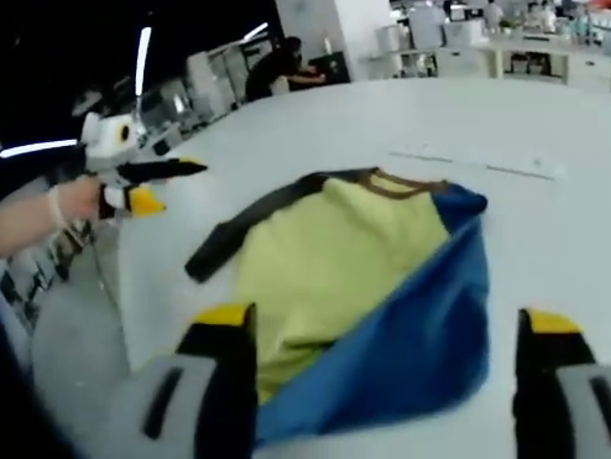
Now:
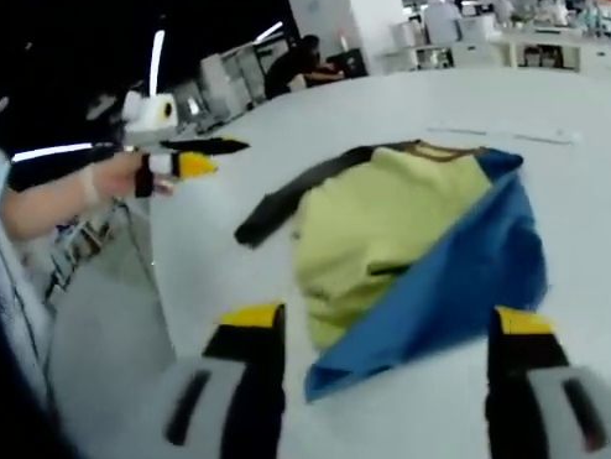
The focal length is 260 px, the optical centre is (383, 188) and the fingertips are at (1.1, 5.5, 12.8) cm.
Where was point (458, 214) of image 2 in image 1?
[403, 272]
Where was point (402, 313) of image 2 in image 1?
[318, 392]
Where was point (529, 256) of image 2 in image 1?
[472, 337]
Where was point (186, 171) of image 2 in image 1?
[136, 206]
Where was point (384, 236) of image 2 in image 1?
[308, 301]
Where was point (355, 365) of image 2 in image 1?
[270, 435]
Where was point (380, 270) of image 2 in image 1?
[298, 344]
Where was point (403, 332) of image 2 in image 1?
[321, 408]
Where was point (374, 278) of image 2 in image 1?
[290, 354]
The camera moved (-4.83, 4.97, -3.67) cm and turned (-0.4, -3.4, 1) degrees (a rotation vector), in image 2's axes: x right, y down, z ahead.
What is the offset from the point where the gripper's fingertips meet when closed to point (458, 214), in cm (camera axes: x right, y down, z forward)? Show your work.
Same point in image 1: (403, 272)
Lens distortion: small
Without the rotation = (403, 272) rotated by (0.4, 3.4, -1) degrees = (420, 270)
Disparity in y = 270 - 214 = 56 px
Pixels from centre = 270 - 188 = 82 px
Depth = (focal length * move down - pixels from centre * move ahead) / disparity = (260 * 4.97 - 82 * (-3.67)) / 56 = (1292.2 - (-300.94)) / 56 = 1593.14 / 56 = 28.4 cm
Right of the camera ~ 8.4 cm
Down from the camera ~ 3.0 cm
Offset = (right, down, depth) - fingertips = (8.4, 3.0, 28.4) - (1.1, 5.5, 12.8) = (7.3, -2.5, 15.6) cm
Is that point where the fingertips would close? no
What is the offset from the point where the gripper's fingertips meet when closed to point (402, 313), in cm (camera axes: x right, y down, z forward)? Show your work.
Same point in image 1: (318, 392)
Lens distortion: too large to triangulate
Estimated depth ~ 17.7 cm
Right of the camera ~ 1.4 cm
Down from the camera ~ 9.3 cm
Offset = (right, down, depth) - fingertips = (1.4, 9.3, 17.7) - (1.1, 5.5, 12.8) = (0.3, 3.8, 4.9) cm
Is that point where the fingertips would close? no
